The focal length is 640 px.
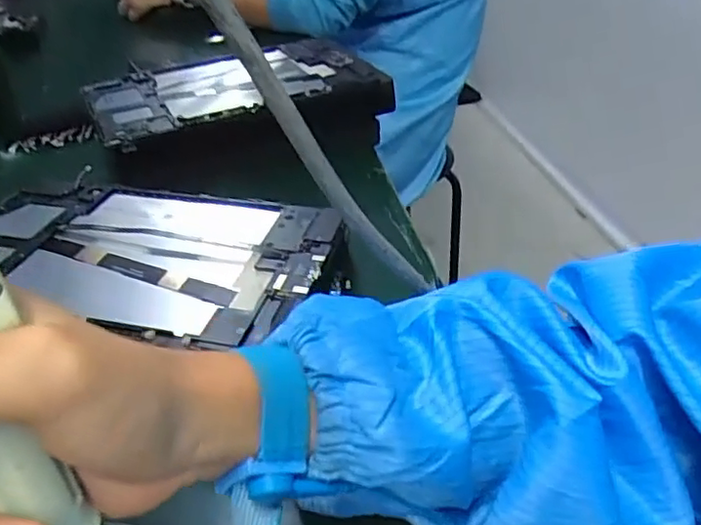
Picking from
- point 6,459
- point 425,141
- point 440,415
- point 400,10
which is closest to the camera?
point 6,459

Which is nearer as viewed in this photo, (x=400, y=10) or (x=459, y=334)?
(x=459, y=334)

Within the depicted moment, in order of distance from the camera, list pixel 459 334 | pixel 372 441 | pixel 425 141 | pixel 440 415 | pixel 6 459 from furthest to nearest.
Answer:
pixel 425 141 > pixel 459 334 > pixel 440 415 > pixel 372 441 > pixel 6 459

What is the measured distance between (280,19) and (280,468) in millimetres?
829

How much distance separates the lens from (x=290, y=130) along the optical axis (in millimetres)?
236

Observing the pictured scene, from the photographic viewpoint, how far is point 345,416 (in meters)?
0.22

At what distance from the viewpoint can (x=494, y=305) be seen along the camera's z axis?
0.878 ft

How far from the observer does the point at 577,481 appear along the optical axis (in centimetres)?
24.0

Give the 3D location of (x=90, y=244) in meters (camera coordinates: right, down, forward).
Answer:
(-0.166, -0.012, 0.411)

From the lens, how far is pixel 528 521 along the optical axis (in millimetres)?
250

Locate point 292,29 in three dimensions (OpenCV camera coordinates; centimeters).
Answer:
(-8.5, -34.2, 94.2)

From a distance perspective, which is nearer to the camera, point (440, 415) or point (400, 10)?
point (440, 415)

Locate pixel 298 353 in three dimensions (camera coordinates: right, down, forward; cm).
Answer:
(-1.9, 3.3, 23.4)

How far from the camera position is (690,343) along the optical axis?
0.904 ft

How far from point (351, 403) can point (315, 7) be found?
0.80m

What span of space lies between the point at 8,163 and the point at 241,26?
530 millimetres

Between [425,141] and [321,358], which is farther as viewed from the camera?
[425,141]

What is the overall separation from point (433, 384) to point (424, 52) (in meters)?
0.91

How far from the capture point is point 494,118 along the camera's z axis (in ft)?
7.90

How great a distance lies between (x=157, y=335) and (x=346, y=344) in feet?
0.45

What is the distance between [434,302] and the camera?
0.880 feet

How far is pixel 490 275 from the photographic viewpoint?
0.926 feet

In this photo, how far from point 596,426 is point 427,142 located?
95.5 centimetres
